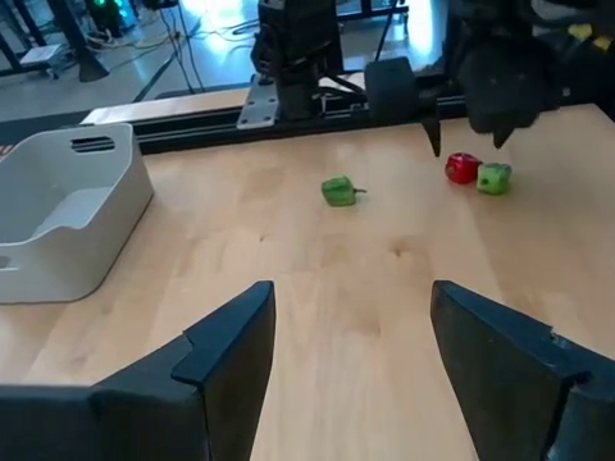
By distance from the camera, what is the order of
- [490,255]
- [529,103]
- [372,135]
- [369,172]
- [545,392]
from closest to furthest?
[545,392]
[529,103]
[490,255]
[369,172]
[372,135]

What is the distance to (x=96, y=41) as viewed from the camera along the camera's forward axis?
13.972 ft

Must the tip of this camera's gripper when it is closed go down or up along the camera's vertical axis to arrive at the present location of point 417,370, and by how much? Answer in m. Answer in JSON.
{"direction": "down", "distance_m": 0.075}

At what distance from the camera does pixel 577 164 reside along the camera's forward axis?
1.360 feet

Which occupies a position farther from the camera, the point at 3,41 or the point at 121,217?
the point at 3,41

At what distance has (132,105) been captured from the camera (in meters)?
0.721

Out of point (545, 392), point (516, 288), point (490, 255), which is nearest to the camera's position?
point (545, 392)

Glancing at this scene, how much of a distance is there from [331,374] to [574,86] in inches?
17.84

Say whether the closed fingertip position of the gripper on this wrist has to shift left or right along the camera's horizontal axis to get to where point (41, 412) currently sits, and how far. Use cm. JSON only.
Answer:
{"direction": "left", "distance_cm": 3.5}

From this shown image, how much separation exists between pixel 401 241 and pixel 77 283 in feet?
0.965

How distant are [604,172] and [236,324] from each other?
449mm

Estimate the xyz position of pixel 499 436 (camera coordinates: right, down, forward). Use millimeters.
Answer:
(35, 38, 75)

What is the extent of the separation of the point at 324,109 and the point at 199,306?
12.55 inches

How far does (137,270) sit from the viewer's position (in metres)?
0.405

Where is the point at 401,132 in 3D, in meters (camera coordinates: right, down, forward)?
(0.118, -0.123, 0.518)

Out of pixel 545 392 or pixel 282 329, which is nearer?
pixel 545 392

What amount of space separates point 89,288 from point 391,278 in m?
0.276

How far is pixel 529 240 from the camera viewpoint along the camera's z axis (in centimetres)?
35.0

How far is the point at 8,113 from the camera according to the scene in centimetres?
340.9

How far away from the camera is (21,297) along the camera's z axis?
38.7cm

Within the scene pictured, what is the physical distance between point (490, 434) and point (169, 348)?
0.062 meters

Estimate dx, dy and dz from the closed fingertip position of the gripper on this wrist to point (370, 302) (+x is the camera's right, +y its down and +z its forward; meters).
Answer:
(0.038, 0.037, 0.220)

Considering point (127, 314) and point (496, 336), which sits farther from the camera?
point (127, 314)

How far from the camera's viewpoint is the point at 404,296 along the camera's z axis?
1.080 feet

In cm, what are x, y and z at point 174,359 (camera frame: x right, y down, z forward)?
(-2.1, 2.0, 6.5)

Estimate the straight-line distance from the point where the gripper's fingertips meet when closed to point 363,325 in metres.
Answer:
0.215

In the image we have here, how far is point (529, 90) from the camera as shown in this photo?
0.933 ft
